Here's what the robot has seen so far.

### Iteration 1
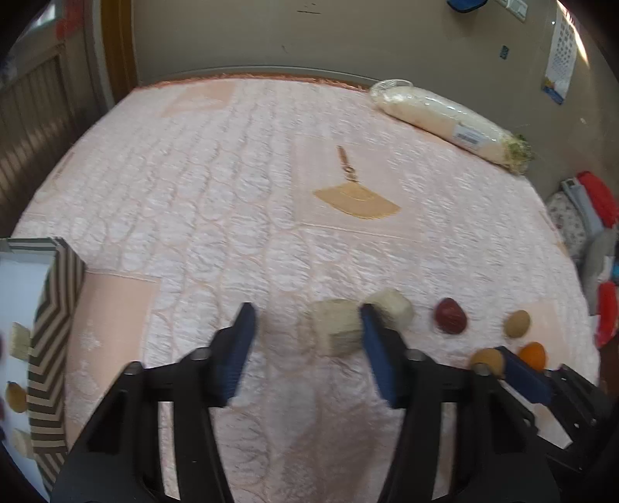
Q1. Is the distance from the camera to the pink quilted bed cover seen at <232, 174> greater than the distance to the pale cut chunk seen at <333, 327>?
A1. yes

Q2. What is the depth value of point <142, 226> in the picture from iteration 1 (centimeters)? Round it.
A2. roughly 15 centimetres


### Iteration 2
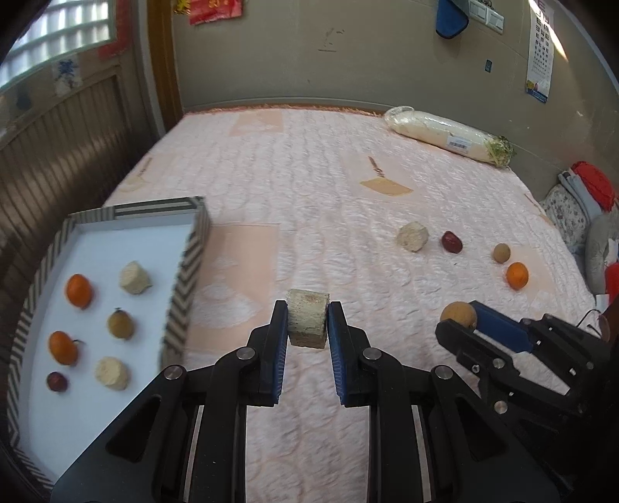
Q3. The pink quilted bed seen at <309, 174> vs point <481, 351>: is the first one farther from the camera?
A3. yes

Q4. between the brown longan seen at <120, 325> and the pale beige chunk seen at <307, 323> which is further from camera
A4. the brown longan

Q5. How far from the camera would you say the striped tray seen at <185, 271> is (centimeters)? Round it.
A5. roughly 17 centimetres

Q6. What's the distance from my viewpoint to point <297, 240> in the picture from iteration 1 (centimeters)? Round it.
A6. roughly 16 centimetres

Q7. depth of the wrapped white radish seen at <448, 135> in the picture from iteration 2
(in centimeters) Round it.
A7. roughly 38 centimetres

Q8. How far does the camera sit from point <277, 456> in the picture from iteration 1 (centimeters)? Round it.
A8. roughly 9 centimetres

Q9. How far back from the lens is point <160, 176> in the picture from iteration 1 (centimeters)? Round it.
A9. roughly 18 centimetres

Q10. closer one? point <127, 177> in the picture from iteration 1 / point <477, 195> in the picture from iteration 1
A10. point <127, 177> in the picture from iteration 1

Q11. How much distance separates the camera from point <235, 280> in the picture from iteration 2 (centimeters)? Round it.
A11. roughly 20 centimetres

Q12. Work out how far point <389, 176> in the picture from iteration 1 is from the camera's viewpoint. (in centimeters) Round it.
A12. roughly 22 centimetres

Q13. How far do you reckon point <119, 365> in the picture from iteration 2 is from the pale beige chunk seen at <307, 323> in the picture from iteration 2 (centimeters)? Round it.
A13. roughly 15 centimetres

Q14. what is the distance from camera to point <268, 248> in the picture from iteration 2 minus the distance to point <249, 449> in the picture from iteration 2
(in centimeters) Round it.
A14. roughly 11 centimetres

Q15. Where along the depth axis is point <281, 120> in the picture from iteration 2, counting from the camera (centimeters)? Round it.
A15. roughly 44 centimetres

